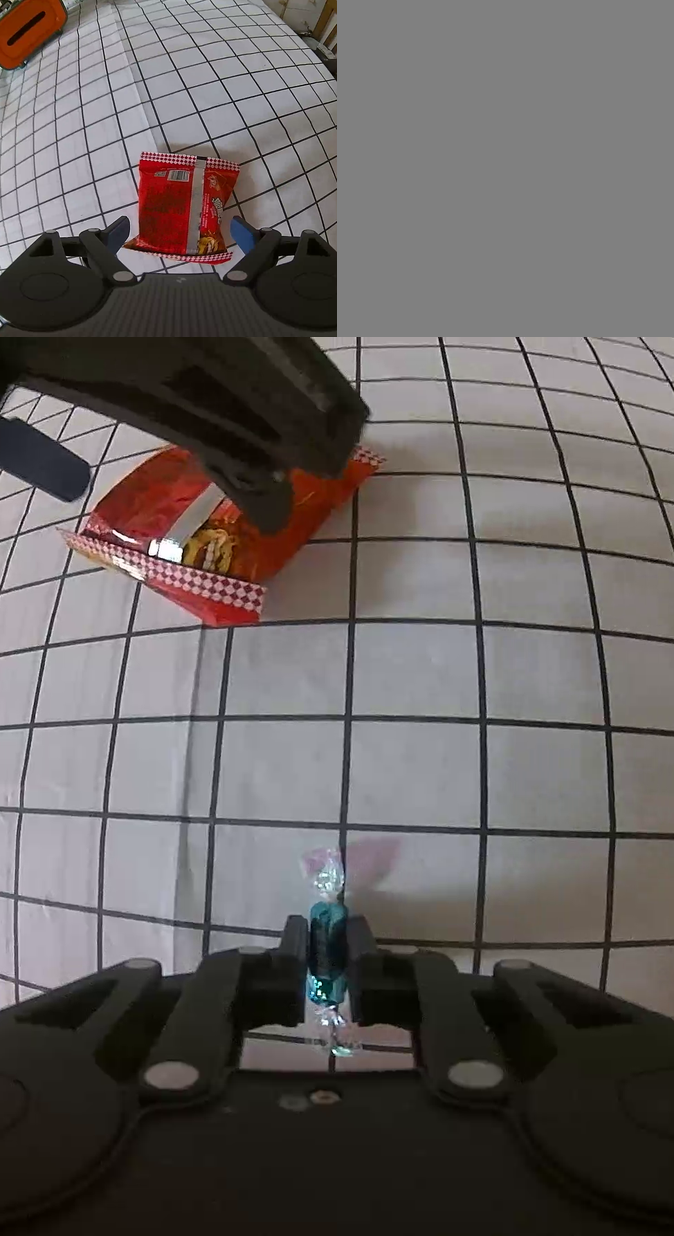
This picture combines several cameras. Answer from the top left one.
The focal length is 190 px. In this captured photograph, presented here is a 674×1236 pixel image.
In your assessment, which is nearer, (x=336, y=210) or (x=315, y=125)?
(x=336, y=210)

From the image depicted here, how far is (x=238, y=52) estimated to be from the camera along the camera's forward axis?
0.24m

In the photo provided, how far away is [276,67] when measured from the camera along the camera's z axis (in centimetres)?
23.2

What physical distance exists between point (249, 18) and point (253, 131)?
0.26 meters

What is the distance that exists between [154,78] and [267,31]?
0.24 metres

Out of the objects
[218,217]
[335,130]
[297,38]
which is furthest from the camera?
[297,38]

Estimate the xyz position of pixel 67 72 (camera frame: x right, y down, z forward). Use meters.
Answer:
(-0.176, -0.166, 0.273)

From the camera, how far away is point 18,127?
0.26m

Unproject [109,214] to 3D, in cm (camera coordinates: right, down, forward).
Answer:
(-6.6, 5.0, 20.4)

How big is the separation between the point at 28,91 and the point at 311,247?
0.44m

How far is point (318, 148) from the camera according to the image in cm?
19.5

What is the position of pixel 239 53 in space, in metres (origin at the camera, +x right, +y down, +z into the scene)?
(0.104, -0.175, 0.244)

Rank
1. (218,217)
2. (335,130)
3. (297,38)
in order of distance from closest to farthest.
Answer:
(218,217)
(335,130)
(297,38)

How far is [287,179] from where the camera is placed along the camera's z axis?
19.2 cm

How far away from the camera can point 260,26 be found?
0.854 ft

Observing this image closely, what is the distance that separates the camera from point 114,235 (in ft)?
0.35

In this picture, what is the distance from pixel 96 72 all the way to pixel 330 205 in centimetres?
37.9

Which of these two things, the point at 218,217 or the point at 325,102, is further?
the point at 325,102

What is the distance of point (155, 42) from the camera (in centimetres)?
26.7

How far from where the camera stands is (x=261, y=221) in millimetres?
184

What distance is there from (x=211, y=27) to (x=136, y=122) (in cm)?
22.4

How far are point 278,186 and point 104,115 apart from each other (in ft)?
0.75
